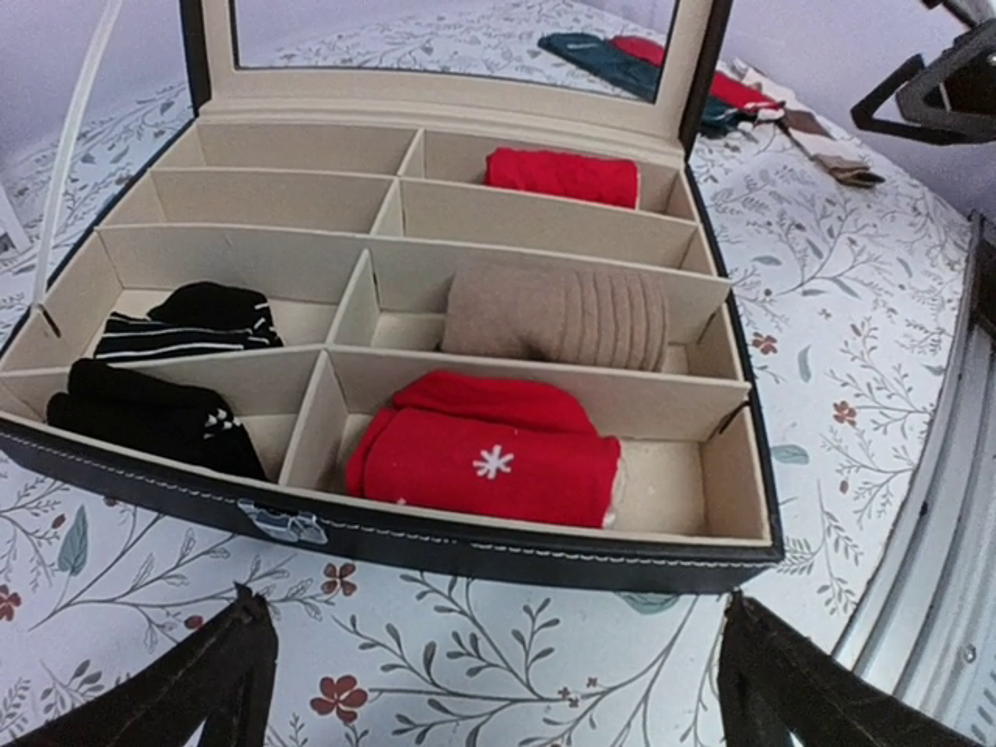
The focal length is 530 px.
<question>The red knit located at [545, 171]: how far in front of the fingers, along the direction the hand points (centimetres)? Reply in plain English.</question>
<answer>To be level with the red knit located at [545, 171], the gripper must still advance 22.4 centimetres.</answer>
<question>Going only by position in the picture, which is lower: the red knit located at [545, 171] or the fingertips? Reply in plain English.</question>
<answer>In the picture, the fingertips appear lower than the red knit located at [545, 171].</answer>
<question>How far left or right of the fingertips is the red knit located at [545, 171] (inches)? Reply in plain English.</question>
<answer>Compared with the fingertips, the red knit located at [545, 171] sits off to the side by 1.1 inches right.</answer>
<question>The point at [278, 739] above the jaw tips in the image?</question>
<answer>No.</answer>
